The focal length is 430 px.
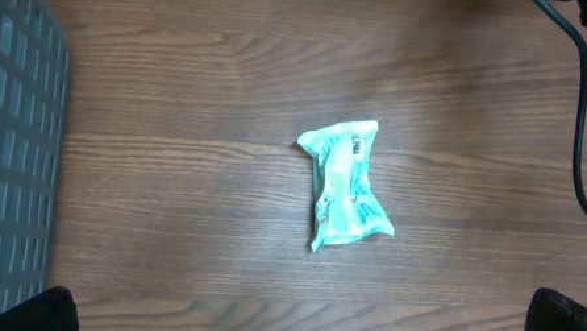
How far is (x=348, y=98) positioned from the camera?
47.4 cm

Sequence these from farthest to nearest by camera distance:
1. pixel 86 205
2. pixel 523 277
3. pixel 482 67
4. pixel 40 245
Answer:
pixel 482 67, pixel 523 277, pixel 86 205, pixel 40 245

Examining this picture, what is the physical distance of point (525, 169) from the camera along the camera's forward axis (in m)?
0.479

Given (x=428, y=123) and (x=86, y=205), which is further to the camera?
(x=428, y=123)

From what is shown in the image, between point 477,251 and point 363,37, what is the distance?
0.876 feet

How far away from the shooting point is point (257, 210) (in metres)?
0.440

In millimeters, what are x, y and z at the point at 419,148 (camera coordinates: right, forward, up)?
(138, 471, 19)

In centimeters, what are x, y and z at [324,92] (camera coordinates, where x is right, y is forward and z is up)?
(3.4, 47.2, 8.0)

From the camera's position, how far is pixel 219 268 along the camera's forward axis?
0.426 meters

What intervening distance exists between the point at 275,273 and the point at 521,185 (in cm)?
29.0

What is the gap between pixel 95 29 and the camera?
0.460 metres

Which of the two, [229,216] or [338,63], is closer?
[229,216]

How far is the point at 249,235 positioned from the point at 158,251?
0.090 meters

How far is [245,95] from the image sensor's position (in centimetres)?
46.3

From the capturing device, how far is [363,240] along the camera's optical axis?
0.445 metres

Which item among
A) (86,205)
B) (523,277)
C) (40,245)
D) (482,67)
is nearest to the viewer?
(40,245)

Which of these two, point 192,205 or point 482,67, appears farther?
point 482,67

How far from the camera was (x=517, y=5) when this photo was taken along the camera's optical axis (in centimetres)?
52.0

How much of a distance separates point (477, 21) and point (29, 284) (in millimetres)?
540

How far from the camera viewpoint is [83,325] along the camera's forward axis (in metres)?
0.404

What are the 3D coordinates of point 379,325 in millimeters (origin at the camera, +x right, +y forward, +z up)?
(87, 431, -160)

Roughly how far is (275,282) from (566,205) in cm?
33.6

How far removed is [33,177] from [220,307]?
0.670 feet
